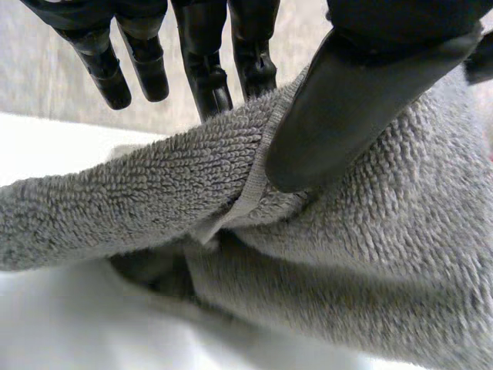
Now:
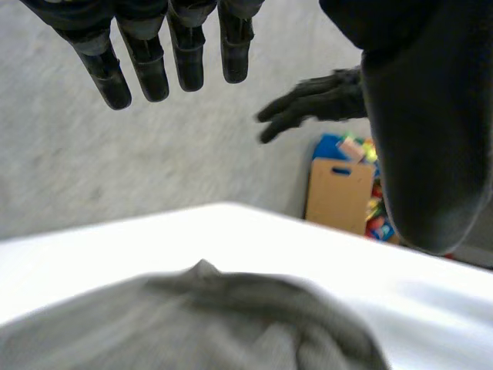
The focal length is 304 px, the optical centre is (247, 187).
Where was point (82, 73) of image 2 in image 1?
out of view
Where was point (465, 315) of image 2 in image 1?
out of view
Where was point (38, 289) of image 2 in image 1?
[84, 161]
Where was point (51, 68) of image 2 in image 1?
out of view
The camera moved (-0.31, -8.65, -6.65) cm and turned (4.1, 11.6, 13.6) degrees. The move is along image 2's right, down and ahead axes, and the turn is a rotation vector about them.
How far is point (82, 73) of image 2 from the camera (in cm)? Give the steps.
Match in image 1: out of view, so can't triangulate
Depth by eye ≈ 61.9 cm
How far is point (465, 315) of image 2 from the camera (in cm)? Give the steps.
Match in image 1: out of view, so can't triangulate
Depth by eye ≈ 43.8 cm
